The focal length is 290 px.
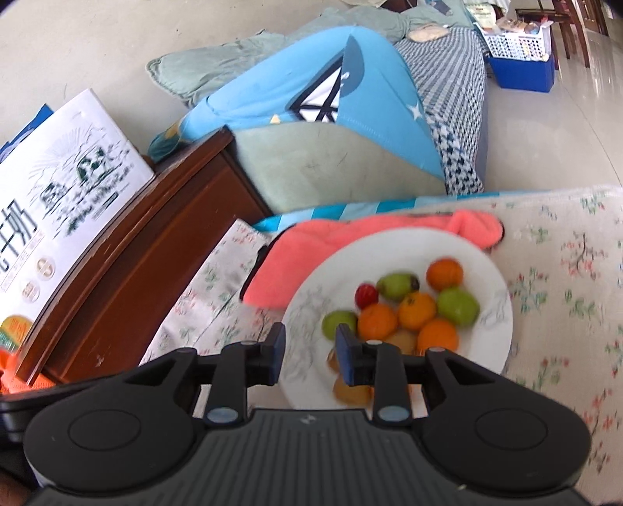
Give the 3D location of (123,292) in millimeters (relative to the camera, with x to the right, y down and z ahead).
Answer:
(-248, 41, 335)

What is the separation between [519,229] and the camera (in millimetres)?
235

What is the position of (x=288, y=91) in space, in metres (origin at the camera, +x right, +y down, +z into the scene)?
(-0.024, -0.219, 0.325)

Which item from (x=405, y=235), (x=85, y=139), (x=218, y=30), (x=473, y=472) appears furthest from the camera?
(x=218, y=30)

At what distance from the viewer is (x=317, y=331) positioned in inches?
10.35

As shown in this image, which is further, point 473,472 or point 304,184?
point 304,184

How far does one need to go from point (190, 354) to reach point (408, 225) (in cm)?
25.9

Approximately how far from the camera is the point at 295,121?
1.179 feet

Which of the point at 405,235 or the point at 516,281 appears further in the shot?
the point at 405,235

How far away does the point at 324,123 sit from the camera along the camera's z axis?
0.34 metres

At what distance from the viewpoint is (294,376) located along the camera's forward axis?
0.767ft

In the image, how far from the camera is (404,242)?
0.893 ft

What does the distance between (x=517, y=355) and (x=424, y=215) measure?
0.19m

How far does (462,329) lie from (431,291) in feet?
0.15

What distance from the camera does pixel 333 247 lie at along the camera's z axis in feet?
1.04

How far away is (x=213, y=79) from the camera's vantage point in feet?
2.01

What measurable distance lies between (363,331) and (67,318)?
1.122ft
